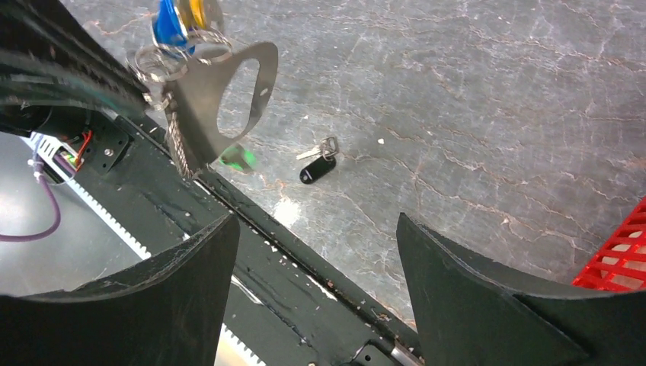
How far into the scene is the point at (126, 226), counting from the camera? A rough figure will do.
45 cm.
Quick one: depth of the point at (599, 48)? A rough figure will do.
34 cm.
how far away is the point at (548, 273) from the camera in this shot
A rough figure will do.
33 cm.
